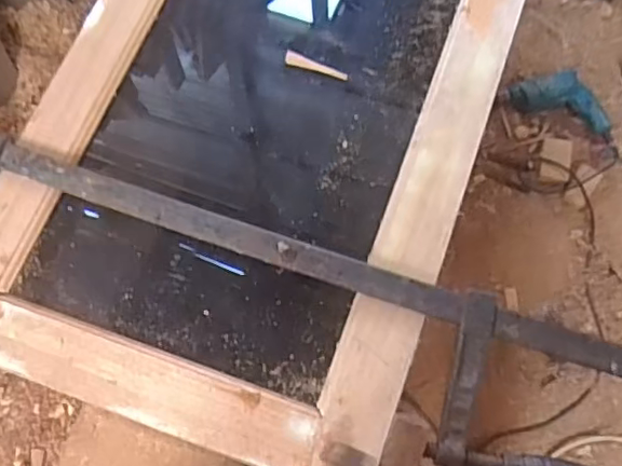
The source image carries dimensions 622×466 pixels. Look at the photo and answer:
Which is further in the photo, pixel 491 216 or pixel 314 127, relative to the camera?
pixel 491 216

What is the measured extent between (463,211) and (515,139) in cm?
20.2

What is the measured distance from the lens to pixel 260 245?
623 millimetres

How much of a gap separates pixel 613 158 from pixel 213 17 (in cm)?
97.8

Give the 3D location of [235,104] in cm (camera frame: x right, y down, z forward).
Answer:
(-8.8, -14.6, 71.9)

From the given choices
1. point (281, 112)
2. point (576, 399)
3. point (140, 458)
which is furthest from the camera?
point (576, 399)

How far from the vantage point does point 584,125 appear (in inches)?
55.06

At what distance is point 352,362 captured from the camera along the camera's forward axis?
1.932ft

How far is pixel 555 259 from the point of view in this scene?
131.8 centimetres

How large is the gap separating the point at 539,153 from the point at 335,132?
843mm

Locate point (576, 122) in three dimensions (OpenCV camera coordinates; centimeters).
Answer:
(56.7, -23.5, 140.2)

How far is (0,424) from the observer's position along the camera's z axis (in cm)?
86.9

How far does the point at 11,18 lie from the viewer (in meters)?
1.073

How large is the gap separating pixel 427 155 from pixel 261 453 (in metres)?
0.352

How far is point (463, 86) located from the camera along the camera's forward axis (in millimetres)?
705

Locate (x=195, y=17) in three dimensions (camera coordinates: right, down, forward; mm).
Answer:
(-141, -260, 764)

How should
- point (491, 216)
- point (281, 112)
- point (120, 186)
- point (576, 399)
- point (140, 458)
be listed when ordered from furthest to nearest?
point (491, 216)
point (576, 399)
point (281, 112)
point (120, 186)
point (140, 458)

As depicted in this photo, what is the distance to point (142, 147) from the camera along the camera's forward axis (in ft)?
2.288

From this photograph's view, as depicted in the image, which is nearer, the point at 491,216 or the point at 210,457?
the point at 210,457

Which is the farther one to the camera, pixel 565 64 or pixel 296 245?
pixel 565 64

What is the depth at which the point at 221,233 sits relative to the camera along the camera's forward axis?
0.627m

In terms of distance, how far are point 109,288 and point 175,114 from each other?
21.6 cm

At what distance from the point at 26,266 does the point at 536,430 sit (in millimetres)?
1014
